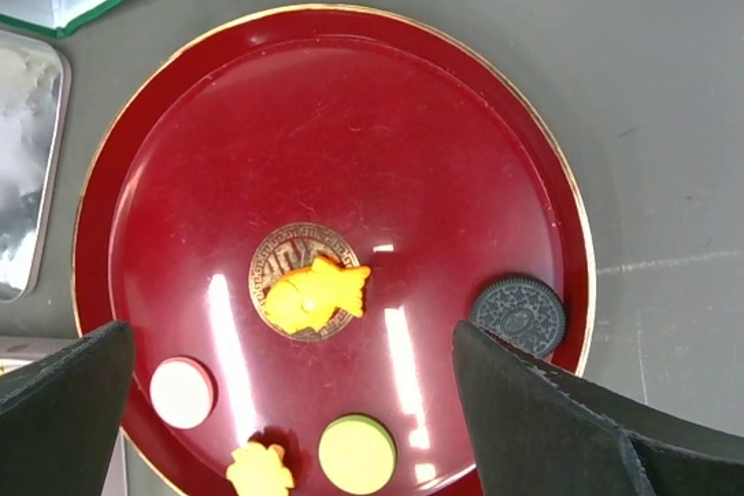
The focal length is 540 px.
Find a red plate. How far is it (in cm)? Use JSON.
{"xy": [350, 121], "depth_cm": 30.1}
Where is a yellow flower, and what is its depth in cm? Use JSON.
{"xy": [258, 474], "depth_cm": 32.0}
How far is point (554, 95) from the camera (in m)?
0.270
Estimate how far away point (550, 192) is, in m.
0.268
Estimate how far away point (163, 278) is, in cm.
34.8
